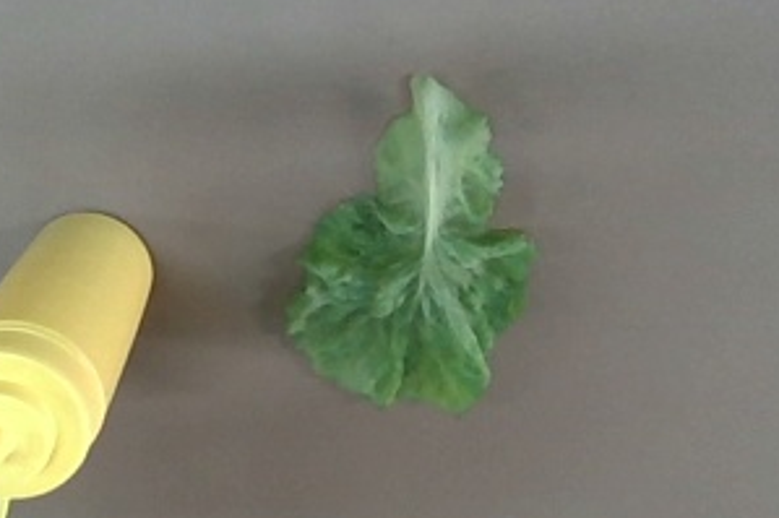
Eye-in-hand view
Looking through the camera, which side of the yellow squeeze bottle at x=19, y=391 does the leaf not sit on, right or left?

left

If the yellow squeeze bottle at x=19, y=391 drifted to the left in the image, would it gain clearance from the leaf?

yes

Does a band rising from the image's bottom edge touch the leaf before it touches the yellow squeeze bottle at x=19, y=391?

no

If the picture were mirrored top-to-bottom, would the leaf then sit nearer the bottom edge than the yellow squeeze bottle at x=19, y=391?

yes

